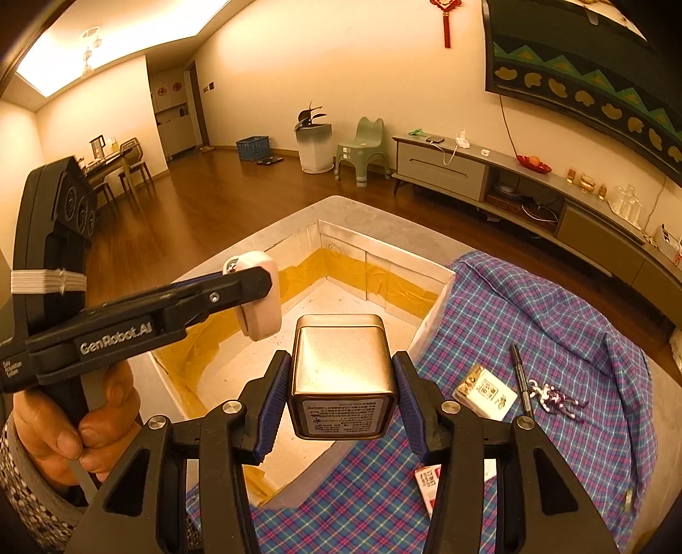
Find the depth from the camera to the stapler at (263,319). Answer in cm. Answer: About 16.2 centimeters from the camera.
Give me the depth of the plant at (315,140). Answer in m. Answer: I'd say 1.972 meters.
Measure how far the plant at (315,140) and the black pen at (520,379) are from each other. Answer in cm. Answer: Looks like 223.3 centimeters.
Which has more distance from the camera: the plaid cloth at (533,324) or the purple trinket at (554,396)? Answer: Probably the plaid cloth.
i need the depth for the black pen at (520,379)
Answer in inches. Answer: Close to 11.1 inches.
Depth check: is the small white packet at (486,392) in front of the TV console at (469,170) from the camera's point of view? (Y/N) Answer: Y.
